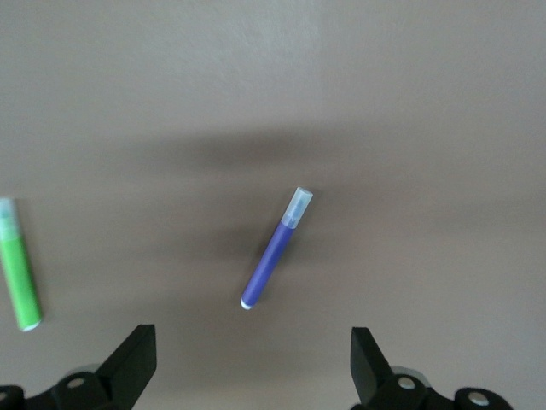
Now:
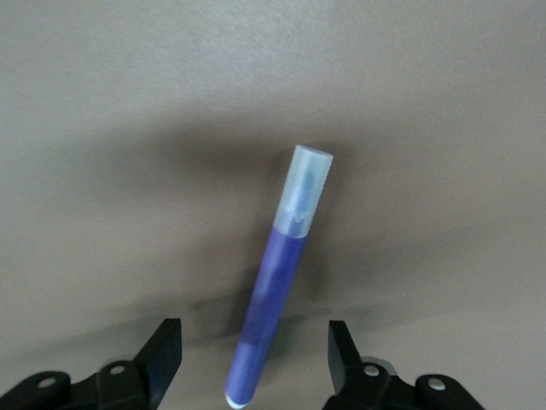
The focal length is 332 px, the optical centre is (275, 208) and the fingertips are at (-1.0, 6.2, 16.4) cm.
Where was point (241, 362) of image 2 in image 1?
[255, 281]
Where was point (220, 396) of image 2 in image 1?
[234, 302]
